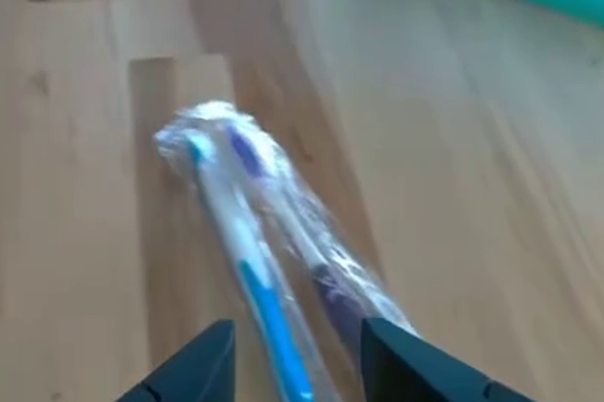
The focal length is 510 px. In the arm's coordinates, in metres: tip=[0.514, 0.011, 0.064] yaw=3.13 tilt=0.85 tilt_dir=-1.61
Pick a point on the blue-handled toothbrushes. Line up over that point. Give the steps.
Blue-handled toothbrushes: at (272, 351)
Where the gripper would land: (286, 395)
Gap right in the image ~ -0.004 m
Gap up in the image ~ 0.015 m
Image right, in the arm's axes = (cos(yaw), sin(yaw)) = (cos(3.13), sin(3.13)) = (-1.000, 0.012)
Image up, in the arm's axes = (-sin(yaw), cos(yaw)) = (-0.012, -1.000)
Move = gap right * image right + gap up * image up = -0.004 * (-1.000, 0.012) + 0.015 * (-0.012, -1.000) = (0.004, -0.015) m
Goal = tip + move = (0.514, 0.011) + (0.004, -0.015) = (0.518, -0.004) m
Distance to move = sqrt(0.004**2 + (-0.015)**2) = 0.016 m
Lined up already (within 0.02 m)? 0.016 < 0.02, so yes
